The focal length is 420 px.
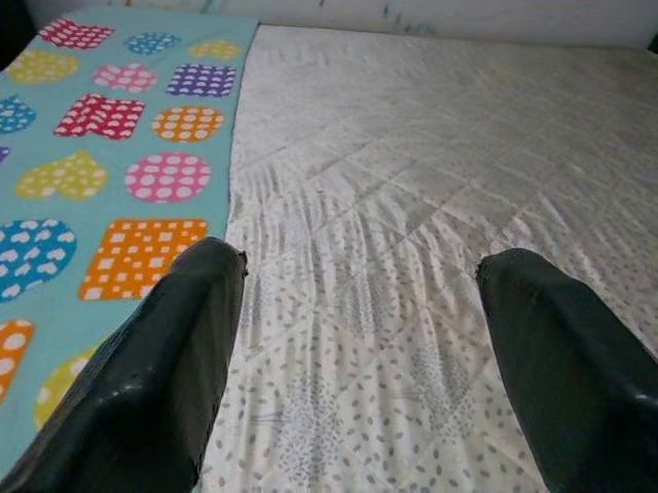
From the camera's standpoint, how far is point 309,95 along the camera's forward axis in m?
0.910

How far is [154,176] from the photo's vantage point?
66.7cm

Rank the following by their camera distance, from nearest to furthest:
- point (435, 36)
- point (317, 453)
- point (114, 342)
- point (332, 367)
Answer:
1. point (114, 342)
2. point (317, 453)
3. point (332, 367)
4. point (435, 36)

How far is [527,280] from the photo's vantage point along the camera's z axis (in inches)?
3.21

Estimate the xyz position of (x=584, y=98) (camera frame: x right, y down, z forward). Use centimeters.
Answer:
(62.5, -35.8, 102.9)

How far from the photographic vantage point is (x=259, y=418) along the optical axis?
16.30 inches

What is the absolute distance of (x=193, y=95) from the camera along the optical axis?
855 millimetres

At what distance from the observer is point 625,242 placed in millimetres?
652

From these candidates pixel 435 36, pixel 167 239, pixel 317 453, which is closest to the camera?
pixel 317 453

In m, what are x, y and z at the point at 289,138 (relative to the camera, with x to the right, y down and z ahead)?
(-0.076, -0.196, 0.780)

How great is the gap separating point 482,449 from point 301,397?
0.605 feet

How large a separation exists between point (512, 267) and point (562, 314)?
2.0 cm

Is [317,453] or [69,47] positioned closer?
[317,453]

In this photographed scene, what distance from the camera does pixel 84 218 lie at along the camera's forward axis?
23.21 inches

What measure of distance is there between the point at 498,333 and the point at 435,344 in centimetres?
41.5

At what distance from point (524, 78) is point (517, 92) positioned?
0.341 feet

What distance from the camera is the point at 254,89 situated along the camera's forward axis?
901 millimetres

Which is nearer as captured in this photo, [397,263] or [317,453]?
[317,453]

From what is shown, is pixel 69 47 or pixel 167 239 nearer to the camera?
pixel 167 239

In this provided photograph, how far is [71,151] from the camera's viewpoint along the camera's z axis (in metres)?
0.691

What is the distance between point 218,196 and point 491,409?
469 millimetres

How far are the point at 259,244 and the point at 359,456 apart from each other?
299 millimetres

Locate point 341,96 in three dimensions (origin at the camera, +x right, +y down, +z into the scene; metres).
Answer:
(0.025, -0.323, 0.919)
